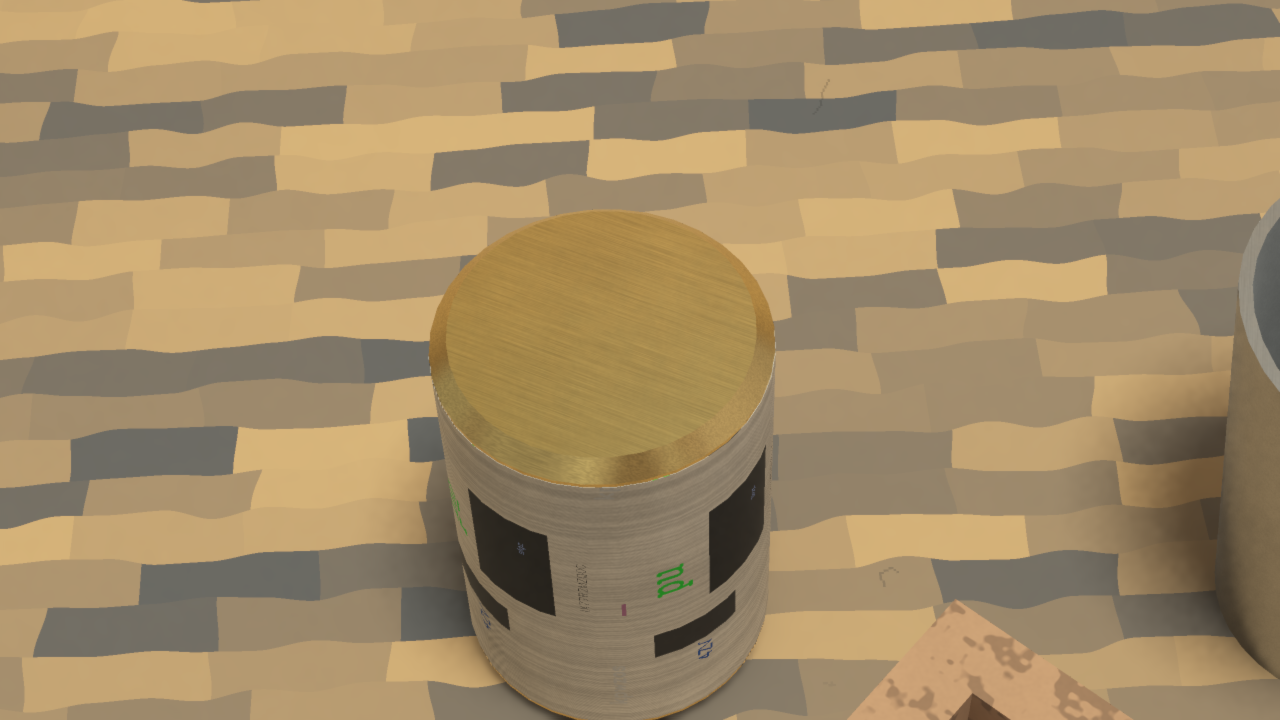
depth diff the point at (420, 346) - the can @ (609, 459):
16 cm
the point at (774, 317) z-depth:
64 cm
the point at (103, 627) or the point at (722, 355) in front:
The point at (722, 355)
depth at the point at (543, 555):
50 cm
